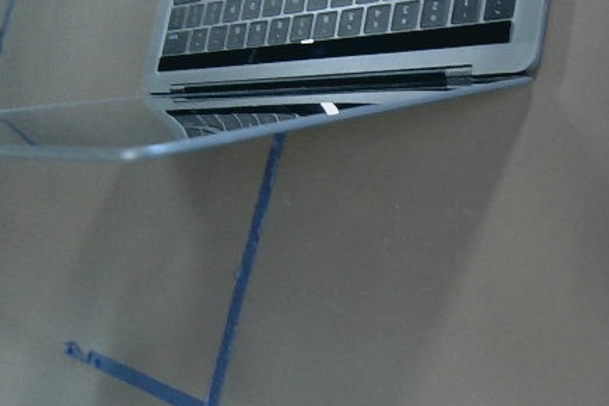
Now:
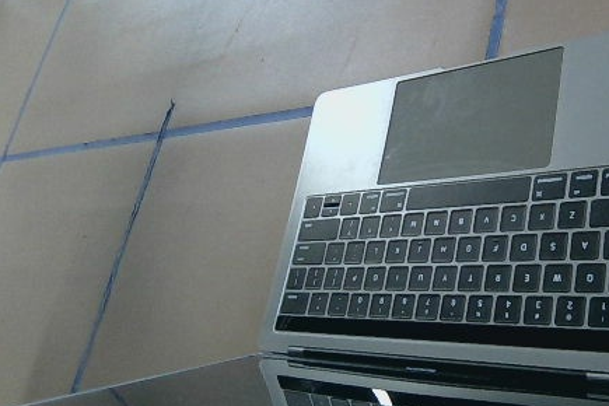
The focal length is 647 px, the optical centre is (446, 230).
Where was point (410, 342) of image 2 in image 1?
[284, 64]
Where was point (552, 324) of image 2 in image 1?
[417, 27]
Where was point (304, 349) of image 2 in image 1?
[185, 86]
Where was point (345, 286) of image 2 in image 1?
[223, 19]
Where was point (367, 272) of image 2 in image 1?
[245, 1]
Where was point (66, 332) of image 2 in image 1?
out of view
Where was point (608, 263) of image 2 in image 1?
out of view
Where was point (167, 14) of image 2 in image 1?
out of view
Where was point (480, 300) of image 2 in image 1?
[352, 13]
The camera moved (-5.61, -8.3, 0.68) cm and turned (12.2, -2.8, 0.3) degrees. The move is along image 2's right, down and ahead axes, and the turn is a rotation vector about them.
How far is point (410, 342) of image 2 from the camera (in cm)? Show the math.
Same point in image 1: (284, 64)
Lens distortion: small
With the camera's turn undone = (284, 64) rotated by (-12.2, 2.8, -0.3) degrees = (321, 207)
Parallax in y = 207 - 342 = -135 px
Pixels from centre = 207 - 230 = -23 px
Depth = (focal length · move down - pixels from centre · move ahead) / parallax = (647 · (-8.3) - (-23) · 0.68) / (-135) = (-5370.1 - (-15.64)) / (-135) = -5354.46 / (-135) = 39.7 cm
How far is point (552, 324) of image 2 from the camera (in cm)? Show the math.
Same point in image 1: (417, 27)
Lens distortion: small
With the camera's turn undone = (417, 27) rotated by (-12.2, 2.8, -0.3) degrees = (449, 171)
Parallax in y = 171 - 324 = -153 px
Pixels from centre = 171 - 230 = -59 px
Depth = (focal length · move down - pixels from centre · move ahead) / parallax = (647 · (-8.3) - (-59) · 0.68) / (-153) = (-5370.1 - (-40.12)) / (-153) = -5329.98 / (-153) = 34.8 cm
